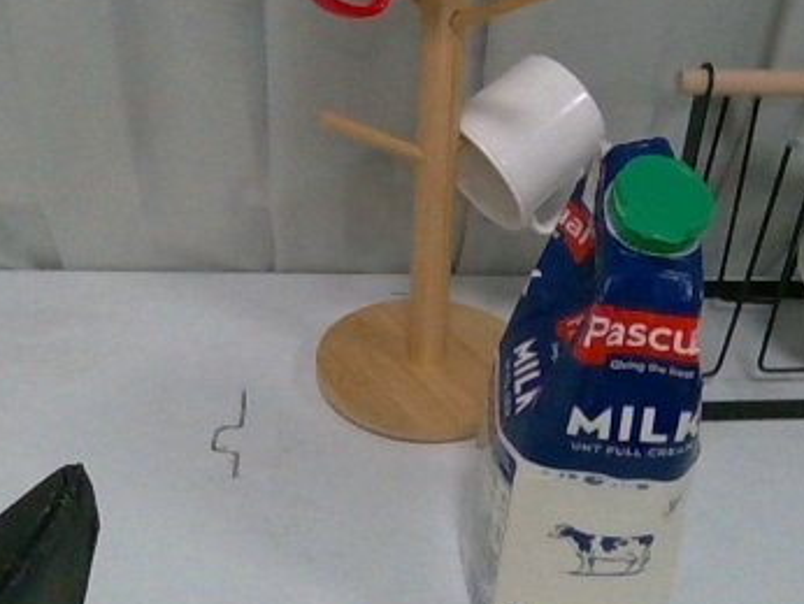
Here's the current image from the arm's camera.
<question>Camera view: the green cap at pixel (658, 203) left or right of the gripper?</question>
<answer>Right.</answer>
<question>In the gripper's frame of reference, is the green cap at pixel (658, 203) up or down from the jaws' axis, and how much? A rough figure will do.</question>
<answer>5 cm down.</answer>
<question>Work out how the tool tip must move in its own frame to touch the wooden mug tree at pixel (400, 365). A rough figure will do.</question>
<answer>1 cm to the right, 24 cm down, 36 cm forward.</answer>
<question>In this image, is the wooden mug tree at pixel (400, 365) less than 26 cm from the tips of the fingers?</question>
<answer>No.</answer>
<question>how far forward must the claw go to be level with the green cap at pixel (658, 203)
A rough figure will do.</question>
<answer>18 cm.</answer>
